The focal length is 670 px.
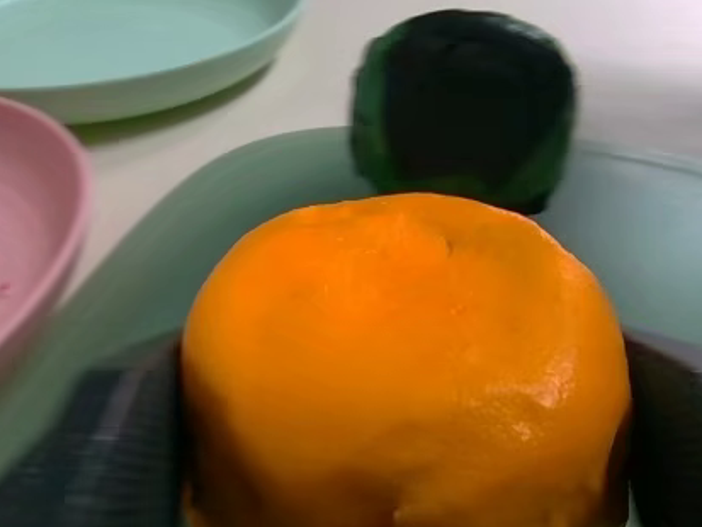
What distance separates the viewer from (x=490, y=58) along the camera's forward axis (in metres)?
0.168

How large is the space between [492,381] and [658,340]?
0.089 feet

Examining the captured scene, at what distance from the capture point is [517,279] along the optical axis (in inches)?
3.42

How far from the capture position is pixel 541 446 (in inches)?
2.81

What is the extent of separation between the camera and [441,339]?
78mm

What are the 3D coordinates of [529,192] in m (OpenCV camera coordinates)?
(0.046, -0.018, 0.176)

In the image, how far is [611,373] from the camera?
0.081 m

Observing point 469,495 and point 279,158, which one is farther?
point 279,158

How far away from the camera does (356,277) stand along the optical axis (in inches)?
3.42

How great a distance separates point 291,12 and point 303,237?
0.739ft

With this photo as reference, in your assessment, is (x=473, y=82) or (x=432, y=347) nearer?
(x=432, y=347)

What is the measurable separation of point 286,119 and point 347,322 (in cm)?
18.8

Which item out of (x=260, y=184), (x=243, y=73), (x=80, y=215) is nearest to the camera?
(x=80, y=215)

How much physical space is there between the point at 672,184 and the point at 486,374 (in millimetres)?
159

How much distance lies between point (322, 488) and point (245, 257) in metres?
0.035

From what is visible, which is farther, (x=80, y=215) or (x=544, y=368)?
(x=80, y=215)

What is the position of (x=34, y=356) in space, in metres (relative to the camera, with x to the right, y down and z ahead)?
(-0.074, 0.022, 0.153)

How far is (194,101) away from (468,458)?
0.758 feet

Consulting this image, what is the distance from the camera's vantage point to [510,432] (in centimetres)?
7.1

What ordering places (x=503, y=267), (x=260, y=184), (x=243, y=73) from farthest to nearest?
(x=243, y=73) > (x=260, y=184) > (x=503, y=267)

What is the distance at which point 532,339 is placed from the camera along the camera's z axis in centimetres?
7.9

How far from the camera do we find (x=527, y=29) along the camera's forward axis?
17.0cm

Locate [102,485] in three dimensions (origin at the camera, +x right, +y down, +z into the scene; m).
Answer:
(-0.023, 0.021, 0.061)
